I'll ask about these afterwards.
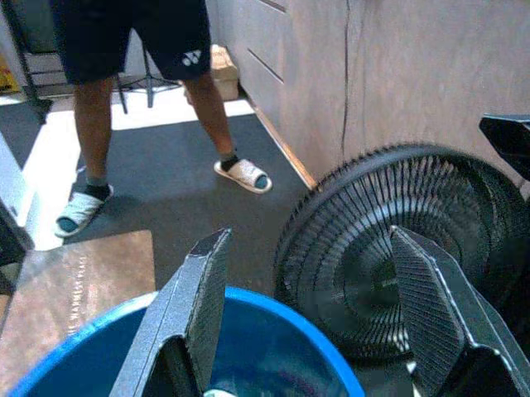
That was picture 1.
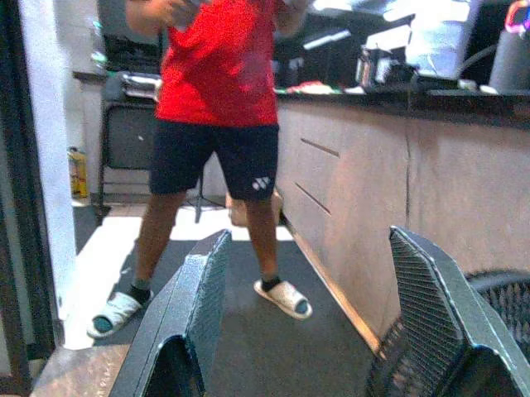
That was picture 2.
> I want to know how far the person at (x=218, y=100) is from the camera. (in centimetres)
About 98.4 cm
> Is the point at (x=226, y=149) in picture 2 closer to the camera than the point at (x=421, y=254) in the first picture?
No
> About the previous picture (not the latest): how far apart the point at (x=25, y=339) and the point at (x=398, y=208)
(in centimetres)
About 94.1 cm
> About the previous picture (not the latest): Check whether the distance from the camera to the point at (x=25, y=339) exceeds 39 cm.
Yes
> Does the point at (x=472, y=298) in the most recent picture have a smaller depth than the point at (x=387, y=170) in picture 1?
Yes
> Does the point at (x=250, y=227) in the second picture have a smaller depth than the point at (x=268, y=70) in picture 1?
Yes
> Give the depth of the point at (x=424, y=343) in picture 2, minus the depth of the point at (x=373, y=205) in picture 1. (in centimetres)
-29.2 cm
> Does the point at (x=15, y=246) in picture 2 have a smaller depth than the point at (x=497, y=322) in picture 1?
No
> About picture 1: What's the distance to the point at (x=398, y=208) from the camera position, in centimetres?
About 37.9 cm
